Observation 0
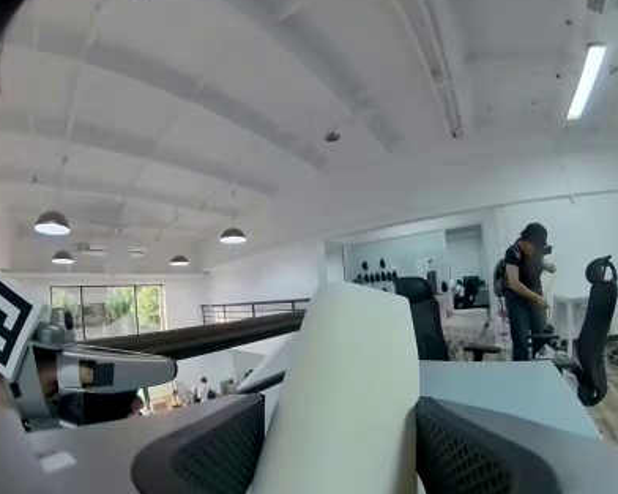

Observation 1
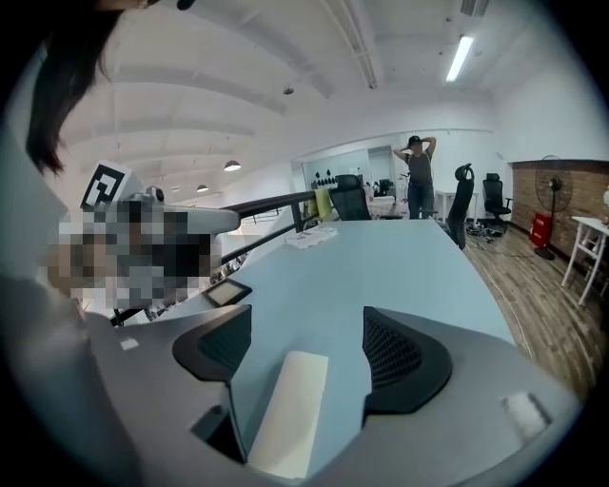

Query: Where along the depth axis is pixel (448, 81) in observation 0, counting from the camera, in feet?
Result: About 7.0 feet.
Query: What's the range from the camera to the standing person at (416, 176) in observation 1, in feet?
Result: About 5.0 feet.
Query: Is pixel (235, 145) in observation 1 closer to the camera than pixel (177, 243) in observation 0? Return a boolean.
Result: True
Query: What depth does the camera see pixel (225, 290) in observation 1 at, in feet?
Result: About 1.3 feet.
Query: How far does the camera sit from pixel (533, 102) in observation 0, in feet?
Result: About 7.2 feet.
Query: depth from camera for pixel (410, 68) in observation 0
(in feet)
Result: About 7.8 feet.
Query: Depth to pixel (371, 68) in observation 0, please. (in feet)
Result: About 8.1 feet.
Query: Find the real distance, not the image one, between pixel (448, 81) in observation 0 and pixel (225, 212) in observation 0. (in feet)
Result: About 17.6 feet.
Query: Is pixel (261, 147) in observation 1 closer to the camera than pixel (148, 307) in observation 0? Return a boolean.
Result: True
